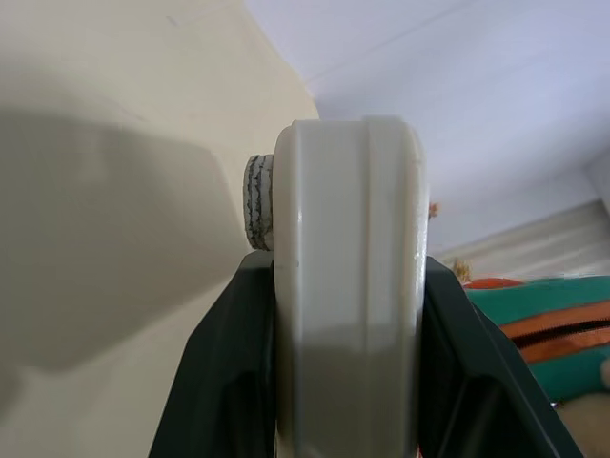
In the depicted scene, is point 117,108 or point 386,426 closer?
point 386,426

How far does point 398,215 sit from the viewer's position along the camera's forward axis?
0.212 ft

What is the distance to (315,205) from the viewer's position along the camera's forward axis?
66mm

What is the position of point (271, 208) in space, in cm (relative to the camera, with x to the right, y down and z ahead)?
(-0.7, -0.4, 7.7)

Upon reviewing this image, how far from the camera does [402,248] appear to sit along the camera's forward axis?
2.52 inches

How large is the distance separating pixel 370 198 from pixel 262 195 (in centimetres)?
2.4

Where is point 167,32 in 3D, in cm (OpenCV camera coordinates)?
(-9.3, -13.3, 25.0)

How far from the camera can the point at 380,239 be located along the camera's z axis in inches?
2.53

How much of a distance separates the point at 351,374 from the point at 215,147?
22.6cm

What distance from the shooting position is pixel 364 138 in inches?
2.63

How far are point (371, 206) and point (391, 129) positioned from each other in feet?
0.048

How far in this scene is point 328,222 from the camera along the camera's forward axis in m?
0.065

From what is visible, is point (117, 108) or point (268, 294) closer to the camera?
point (268, 294)

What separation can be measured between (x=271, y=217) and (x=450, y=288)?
0.124ft

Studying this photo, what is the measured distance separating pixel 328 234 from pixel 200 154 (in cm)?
19.6

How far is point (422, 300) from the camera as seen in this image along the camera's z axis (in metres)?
0.067

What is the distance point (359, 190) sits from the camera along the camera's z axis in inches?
2.58

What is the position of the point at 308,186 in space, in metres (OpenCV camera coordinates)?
(0.001, -0.008, 0.066)

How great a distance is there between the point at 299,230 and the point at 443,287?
30mm

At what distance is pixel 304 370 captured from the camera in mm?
65

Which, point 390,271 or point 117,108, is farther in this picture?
point 117,108
